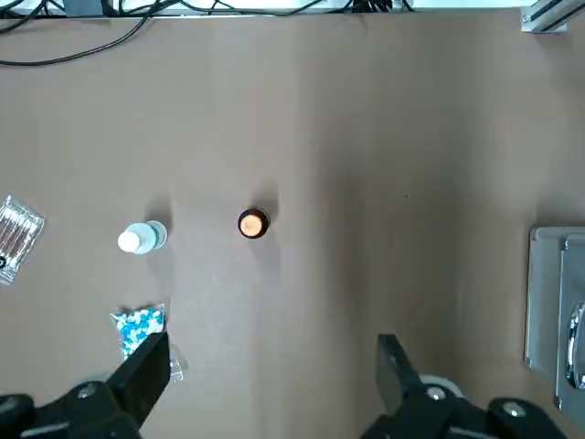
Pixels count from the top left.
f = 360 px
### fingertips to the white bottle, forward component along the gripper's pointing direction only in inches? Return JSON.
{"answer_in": 14.0}

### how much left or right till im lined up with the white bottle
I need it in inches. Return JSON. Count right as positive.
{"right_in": -8.3}

